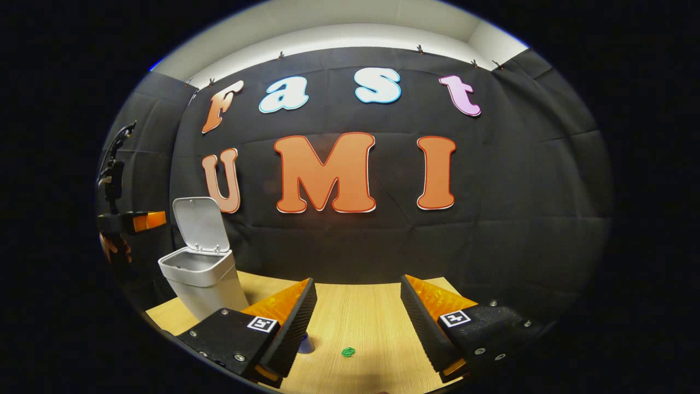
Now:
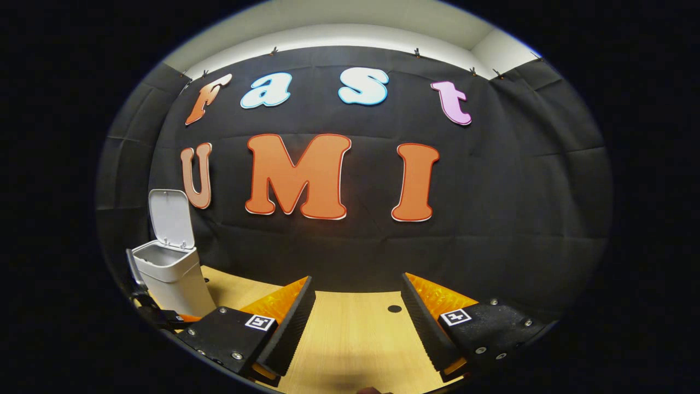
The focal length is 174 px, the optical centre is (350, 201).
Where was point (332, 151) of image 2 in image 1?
[358, 148]
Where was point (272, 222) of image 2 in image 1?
[304, 220]
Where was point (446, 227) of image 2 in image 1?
[468, 213]
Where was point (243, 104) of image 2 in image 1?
[261, 109]
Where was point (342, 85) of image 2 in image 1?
[358, 86]
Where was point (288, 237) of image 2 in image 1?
[321, 233]
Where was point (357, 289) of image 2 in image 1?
[389, 279]
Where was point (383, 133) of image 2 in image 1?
[402, 128]
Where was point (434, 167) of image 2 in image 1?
[452, 157]
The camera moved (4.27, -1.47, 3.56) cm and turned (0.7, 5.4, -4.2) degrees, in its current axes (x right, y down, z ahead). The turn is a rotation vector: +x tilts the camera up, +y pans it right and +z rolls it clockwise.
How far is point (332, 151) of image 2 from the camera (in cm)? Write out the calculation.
Same point in image 1: (358, 148)
Lens distortion: too large to triangulate
Depth by eye ≈ 52.3 cm
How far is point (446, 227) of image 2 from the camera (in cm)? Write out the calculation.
Same point in image 1: (468, 213)
Lens distortion: too large to triangulate
Depth by eye ≈ 57.6 cm
